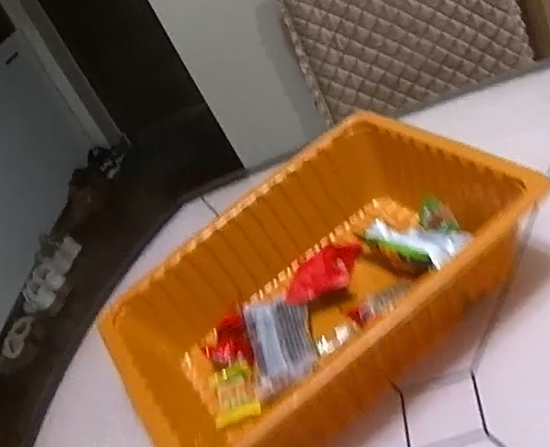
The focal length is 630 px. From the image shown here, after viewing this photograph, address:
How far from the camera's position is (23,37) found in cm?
292.9

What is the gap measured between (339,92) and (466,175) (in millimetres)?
849

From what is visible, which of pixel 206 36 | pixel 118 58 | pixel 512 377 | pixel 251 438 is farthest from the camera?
pixel 118 58

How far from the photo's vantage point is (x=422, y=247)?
412mm

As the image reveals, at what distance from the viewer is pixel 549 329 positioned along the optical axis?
13.79 inches

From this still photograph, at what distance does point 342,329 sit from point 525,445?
0.161 meters

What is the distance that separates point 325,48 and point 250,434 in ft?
3.249

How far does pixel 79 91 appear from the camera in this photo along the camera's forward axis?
317.4 cm

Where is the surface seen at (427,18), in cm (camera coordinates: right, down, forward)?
(27.1, -39.3, 113.2)

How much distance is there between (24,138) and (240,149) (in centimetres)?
156.9

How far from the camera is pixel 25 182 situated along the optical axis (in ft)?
8.862

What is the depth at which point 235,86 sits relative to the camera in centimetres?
154.3

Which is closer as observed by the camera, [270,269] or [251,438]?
[251,438]

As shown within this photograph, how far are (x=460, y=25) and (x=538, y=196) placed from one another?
2.885 ft

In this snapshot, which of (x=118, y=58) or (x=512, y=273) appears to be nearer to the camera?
(x=512, y=273)

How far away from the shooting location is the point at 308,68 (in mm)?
1213

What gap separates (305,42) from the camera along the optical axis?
3.896 feet

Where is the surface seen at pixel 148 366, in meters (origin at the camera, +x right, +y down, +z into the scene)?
(-0.091, 0.097, 0.431)

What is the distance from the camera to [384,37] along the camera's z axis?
116.6 cm

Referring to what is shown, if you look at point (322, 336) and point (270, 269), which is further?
point (270, 269)

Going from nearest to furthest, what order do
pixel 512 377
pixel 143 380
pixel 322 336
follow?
pixel 512 377, pixel 143 380, pixel 322 336

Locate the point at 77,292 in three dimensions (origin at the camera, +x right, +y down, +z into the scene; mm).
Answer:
(-786, 249, 2409)

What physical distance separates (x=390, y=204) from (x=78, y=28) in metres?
2.942
